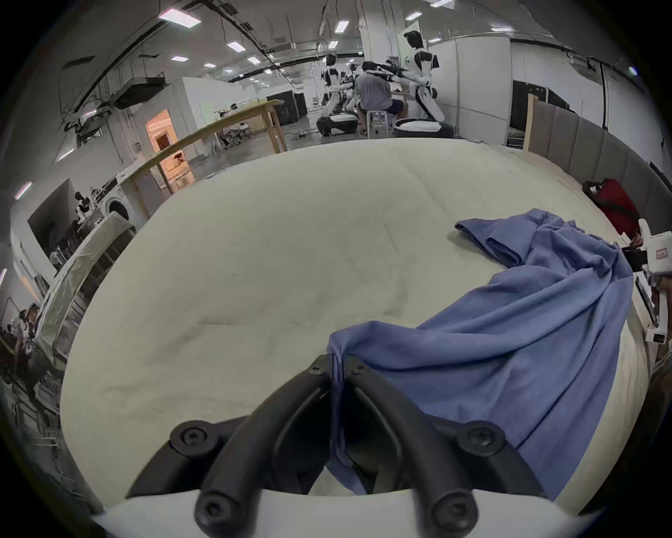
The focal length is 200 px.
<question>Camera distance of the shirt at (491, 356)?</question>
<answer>approximately 11.1 centimetres</answer>
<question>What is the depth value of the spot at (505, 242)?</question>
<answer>approximately 19.4 centimetres</answer>
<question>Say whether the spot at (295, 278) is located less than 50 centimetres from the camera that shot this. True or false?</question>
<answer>true</answer>
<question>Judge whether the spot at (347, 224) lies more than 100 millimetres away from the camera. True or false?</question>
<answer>true</answer>
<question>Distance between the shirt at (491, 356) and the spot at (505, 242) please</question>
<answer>approximately 16.4 centimetres</answer>
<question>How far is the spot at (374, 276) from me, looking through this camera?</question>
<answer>approximately 21.7 centimetres</answer>
